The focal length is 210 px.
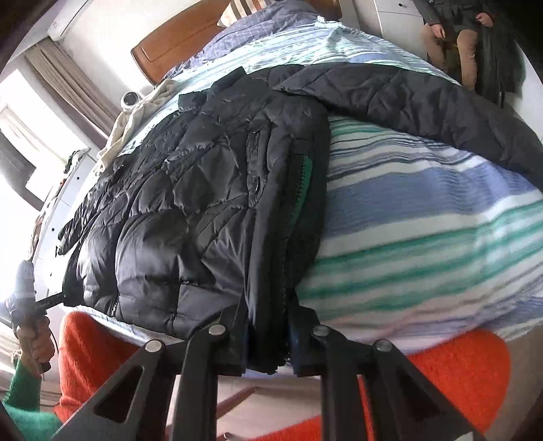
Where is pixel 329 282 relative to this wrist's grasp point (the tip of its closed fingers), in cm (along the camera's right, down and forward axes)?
(4.2, -0.3, 1.0)

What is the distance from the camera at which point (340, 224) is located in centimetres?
15.7

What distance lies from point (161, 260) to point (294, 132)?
165 mm

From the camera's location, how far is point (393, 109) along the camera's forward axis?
180mm

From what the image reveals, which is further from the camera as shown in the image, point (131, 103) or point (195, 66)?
point (131, 103)

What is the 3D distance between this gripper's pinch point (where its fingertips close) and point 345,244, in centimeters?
6.5

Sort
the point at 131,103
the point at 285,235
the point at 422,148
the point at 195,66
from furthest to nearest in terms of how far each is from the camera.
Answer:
the point at 131,103 > the point at 195,66 > the point at 422,148 > the point at 285,235

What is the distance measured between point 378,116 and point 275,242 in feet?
0.696

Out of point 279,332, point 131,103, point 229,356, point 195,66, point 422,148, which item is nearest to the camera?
point 229,356

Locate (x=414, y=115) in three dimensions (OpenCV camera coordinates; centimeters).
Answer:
(16.8, -13.7, 16.7)

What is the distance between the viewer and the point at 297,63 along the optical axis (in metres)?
0.427

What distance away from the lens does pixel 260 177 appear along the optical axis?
0.540 ft

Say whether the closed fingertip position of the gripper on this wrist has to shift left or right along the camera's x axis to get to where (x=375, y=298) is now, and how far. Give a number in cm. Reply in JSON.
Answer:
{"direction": "right", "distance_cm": 7.2}

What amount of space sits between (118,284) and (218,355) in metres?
0.184

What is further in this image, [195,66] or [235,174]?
[195,66]

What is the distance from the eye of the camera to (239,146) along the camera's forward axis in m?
0.210

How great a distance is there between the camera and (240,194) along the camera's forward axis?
170 mm

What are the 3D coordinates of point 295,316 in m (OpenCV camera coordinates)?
(0.012, 0.037, 0.090)

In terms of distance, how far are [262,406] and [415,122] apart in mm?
837

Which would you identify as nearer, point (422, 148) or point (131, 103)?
point (422, 148)

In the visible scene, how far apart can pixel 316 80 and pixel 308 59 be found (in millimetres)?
306

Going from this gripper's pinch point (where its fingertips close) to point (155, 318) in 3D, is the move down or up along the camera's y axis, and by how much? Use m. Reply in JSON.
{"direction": "down", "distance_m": 0.035}

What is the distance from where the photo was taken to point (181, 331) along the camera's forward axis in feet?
0.461

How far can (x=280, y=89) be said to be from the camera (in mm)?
270

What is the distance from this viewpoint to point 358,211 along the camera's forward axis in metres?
0.157

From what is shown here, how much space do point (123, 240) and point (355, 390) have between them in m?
0.248

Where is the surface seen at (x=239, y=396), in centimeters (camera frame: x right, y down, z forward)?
(-9.3, 50.8, 50.7)
